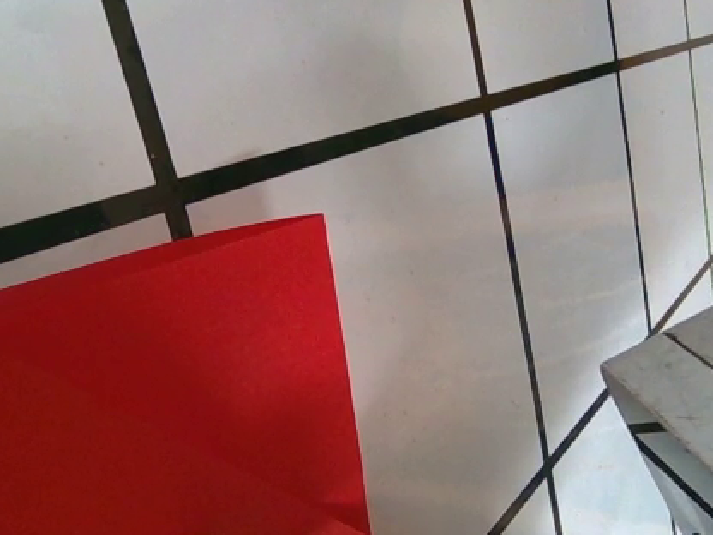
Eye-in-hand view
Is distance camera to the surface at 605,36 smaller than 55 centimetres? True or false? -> True
